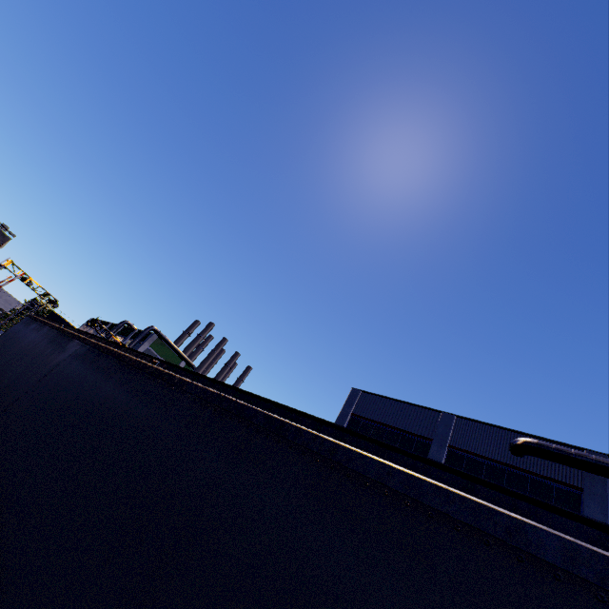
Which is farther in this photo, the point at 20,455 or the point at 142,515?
the point at 20,455

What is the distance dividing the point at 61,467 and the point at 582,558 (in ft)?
13.7

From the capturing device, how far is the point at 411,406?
24.7 meters

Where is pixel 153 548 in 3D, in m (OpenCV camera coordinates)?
(-1.01, 1.63, 2.03)

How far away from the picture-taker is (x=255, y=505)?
194 cm

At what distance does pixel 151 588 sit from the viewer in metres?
1.84

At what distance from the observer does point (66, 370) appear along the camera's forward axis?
518cm

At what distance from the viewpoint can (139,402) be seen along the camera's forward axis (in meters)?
3.42

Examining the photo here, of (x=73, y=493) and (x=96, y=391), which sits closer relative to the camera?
(x=73, y=493)

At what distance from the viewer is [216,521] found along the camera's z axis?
1.97 meters

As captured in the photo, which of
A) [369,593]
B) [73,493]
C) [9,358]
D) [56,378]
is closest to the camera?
[369,593]

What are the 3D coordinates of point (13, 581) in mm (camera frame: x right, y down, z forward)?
(-2238, 2135, 2344)

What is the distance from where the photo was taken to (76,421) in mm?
3750

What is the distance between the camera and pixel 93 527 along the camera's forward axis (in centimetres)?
239

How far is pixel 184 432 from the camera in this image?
274 cm

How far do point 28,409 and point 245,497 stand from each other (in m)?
4.69

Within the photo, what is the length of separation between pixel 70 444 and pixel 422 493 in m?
3.76

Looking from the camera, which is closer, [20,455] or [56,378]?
[20,455]

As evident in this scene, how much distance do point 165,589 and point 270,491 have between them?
0.79 metres

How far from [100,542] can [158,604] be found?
835 mm

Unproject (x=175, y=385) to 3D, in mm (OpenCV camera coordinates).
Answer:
(-1410, 890, 3330)

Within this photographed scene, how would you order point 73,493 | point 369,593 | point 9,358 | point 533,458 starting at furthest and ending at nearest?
point 533,458 > point 9,358 > point 73,493 > point 369,593

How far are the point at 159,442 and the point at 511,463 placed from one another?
2328 centimetres
